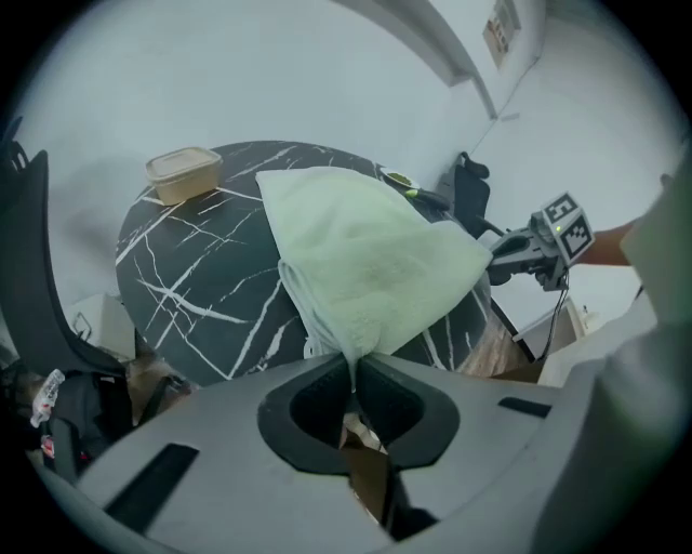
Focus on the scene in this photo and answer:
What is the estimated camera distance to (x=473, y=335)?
17.5cm

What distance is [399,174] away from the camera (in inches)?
21.67

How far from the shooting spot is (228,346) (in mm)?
100

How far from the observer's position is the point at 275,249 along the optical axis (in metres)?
0.170

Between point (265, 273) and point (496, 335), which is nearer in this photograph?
point (265, 273)

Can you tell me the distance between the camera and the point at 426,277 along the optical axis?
0.596ft

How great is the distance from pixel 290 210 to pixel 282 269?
0.099m

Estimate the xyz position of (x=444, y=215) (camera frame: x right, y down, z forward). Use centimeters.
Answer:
(28.7, -18.0, 43.2)

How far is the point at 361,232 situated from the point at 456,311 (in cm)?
16.5

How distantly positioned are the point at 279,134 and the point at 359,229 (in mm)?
659

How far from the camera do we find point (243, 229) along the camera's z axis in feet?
0.573

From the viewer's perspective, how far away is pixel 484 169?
1.073m

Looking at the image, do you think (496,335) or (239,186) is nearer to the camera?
(239,186)

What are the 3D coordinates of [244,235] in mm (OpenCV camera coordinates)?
(-123, -48, 170)

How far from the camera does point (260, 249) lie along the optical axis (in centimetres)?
16.5

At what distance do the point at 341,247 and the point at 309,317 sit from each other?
0.083m

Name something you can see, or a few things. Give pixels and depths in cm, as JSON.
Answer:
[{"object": "towel", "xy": [368, 261], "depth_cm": 17.5}]

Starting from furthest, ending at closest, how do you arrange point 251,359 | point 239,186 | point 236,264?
point 239,186 → point 236,264 → point 251,359
